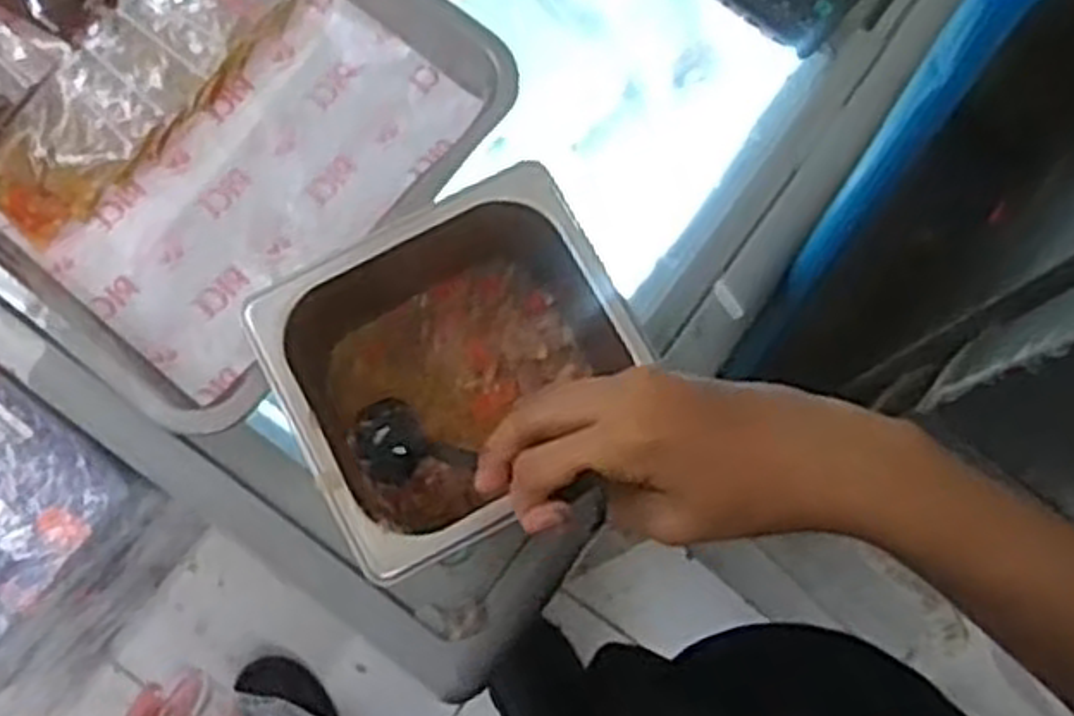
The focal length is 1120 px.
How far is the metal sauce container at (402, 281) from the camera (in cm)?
58.0
